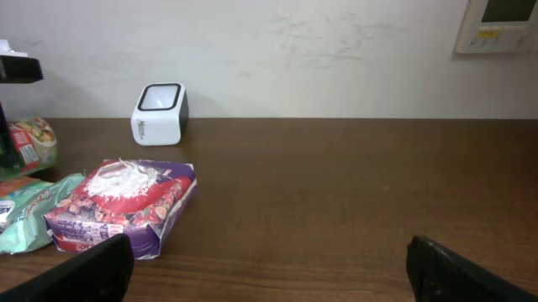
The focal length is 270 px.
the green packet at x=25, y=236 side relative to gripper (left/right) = Left.
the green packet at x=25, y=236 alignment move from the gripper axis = 9.8 in to the left, then 4.9 in down.
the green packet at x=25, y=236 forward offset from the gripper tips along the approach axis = 5.6 in.
